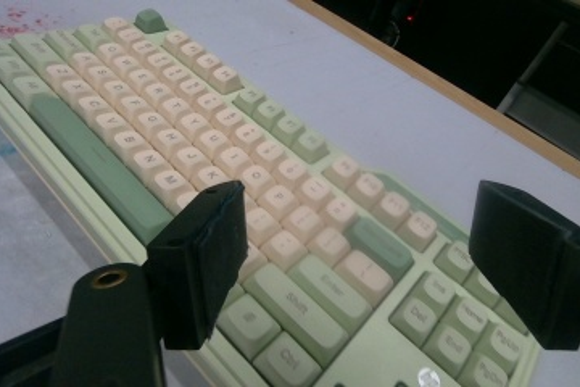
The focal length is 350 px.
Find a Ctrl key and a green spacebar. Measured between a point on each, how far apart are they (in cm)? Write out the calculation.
Ctrl key: pixel (285, 365), depth ≈ 13.6 cm
Green spacebar: pixel (136, 205), depth ≈ 16.7 cm
Gap in the image plane ≈ 9.7 cm
Depth gap = 16.7 - 13.6 = 3.1 cm
Total distance = sqrt(gap in the image plane^2 + depth gap^2) = sqrt(9.7^2 + 3.1^2) = 10.2 cm
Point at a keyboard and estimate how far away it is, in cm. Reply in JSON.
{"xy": [363, 305], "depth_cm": 16.0}
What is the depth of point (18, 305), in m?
0.15
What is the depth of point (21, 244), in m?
0.17
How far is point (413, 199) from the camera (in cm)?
22.3
